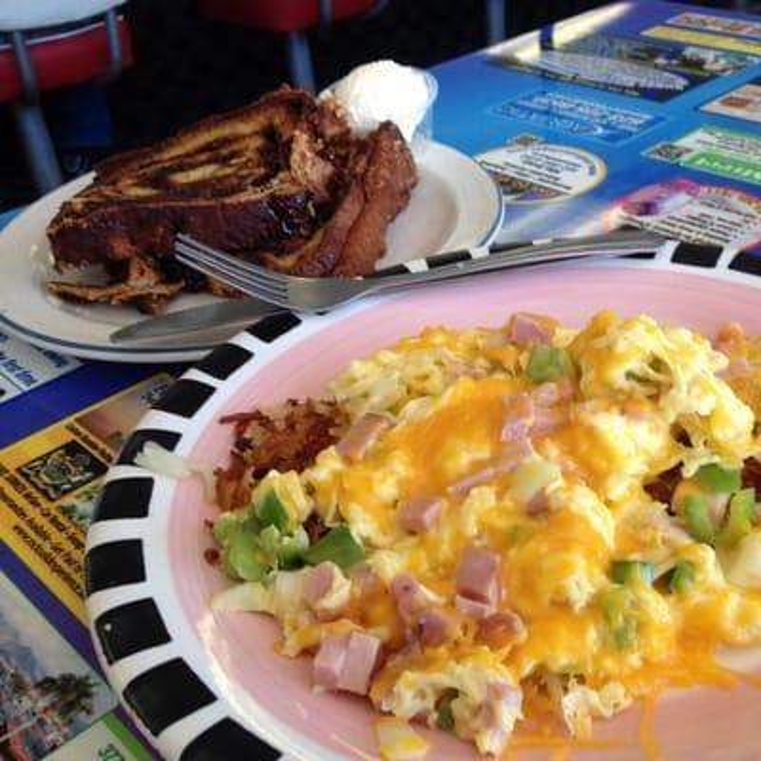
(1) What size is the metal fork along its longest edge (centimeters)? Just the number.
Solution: 17.1
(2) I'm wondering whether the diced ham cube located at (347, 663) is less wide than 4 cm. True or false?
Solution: True.
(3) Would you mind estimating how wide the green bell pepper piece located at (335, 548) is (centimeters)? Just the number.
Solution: 1.1
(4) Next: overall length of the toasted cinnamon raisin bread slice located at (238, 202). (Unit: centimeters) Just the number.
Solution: 14.9
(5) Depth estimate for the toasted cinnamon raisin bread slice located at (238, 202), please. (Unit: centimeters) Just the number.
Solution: 61.3
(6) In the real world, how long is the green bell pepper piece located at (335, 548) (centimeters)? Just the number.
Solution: 1.7
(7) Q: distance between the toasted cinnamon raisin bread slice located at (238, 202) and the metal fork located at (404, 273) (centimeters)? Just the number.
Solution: 9.0
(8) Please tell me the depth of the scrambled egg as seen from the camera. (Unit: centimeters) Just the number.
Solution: 43.3
